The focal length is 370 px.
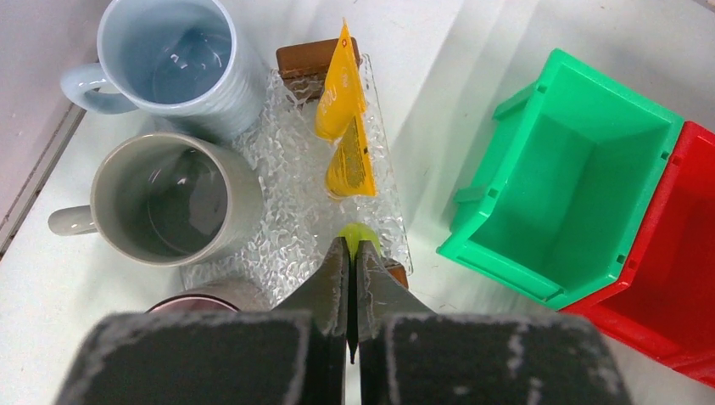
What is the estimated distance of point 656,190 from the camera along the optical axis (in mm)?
279

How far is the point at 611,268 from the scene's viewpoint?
273 mm

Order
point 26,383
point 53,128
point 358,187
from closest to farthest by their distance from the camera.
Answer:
point 358,187 → point 26,383 → point 53,128

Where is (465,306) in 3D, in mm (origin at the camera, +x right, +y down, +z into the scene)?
(102, 98, 342)

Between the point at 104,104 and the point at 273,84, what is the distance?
135 mm

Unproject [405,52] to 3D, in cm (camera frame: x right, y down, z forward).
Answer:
(4.6, -14.4, 34.8)

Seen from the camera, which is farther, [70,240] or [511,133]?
[70,240]

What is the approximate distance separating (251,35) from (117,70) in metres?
0.13

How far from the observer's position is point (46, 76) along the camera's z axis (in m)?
0.33

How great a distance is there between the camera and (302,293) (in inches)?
3.60

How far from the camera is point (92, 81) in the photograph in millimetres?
249

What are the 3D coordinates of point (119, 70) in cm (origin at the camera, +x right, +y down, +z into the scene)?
(-16.4, -9.1, 25.1)

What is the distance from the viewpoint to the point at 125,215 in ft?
0.87

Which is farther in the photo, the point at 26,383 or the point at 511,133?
the point at 26,383

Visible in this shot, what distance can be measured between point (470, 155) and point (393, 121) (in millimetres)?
80

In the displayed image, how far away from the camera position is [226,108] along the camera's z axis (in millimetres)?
270

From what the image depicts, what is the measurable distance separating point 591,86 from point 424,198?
161 millimetres

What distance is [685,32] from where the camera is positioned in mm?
375

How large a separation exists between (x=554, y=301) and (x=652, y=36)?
29.7 centimetres

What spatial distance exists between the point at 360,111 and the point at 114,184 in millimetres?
188

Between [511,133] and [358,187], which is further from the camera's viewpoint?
[511,133]

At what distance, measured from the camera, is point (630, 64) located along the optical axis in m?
0.37

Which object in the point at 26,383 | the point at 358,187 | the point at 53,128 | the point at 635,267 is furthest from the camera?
the point at 53,128
